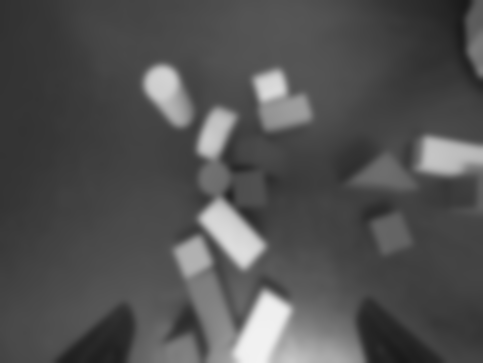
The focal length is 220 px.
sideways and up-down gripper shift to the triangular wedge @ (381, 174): right 4.7 in, up 0.1 in
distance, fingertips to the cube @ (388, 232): 6.7 in
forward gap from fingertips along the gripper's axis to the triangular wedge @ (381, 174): 4.5 in
